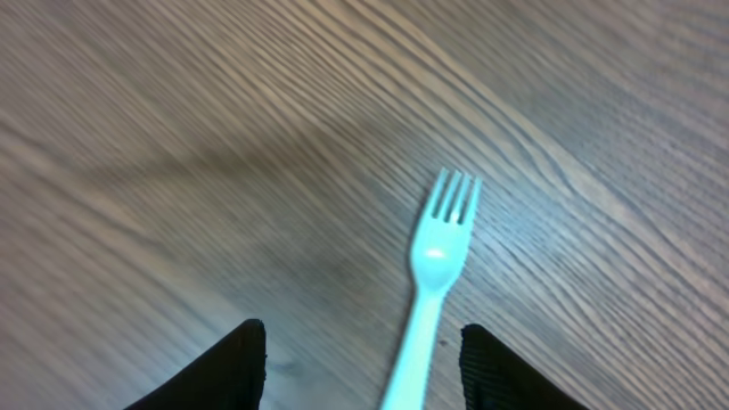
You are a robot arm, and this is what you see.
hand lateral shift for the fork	1.4 in to the right
